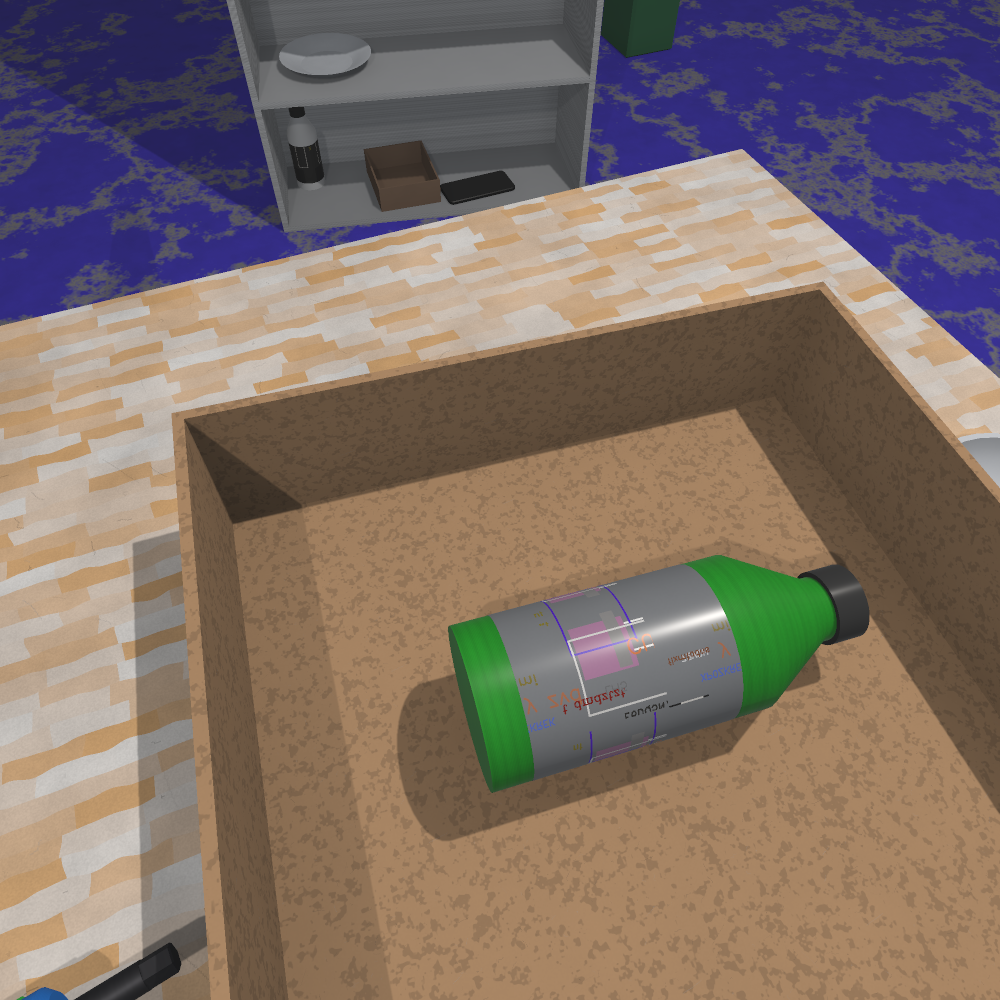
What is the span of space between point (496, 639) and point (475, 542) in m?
0.10

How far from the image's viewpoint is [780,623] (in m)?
0.28

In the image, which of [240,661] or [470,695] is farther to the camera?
[240,661]

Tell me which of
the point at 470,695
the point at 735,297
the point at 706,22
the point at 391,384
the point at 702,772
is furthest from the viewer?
the point at 706,22

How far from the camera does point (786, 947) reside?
0.27 metres

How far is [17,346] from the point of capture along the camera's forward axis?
446 mm

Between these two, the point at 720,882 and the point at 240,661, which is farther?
the point at 240,661

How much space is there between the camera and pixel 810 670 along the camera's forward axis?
1.075 feet

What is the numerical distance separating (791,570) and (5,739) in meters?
0.34

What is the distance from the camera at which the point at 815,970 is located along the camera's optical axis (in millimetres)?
263

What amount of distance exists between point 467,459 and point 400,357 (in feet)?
0.30

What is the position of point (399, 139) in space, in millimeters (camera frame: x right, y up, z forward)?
(-214, 768, 1650)

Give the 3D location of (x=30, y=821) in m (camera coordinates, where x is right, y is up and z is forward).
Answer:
(-0.177, -0.121, 0.293)

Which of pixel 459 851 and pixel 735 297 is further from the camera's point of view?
pixel 735 297

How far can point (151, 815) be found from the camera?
11.58 inches

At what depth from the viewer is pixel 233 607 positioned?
323mm

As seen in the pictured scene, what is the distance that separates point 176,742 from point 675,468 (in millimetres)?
259

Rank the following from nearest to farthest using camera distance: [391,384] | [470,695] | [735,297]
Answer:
1. [470,695]
2. [391,384]
3. [735,297]

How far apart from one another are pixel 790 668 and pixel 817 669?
5.7 centimetres

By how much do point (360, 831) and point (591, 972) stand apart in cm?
9.4

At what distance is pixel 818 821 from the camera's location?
0.957 feet

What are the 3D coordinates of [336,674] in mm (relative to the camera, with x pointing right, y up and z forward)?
(-69, -73, 325)

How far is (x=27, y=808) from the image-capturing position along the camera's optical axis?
29.5 centimetres
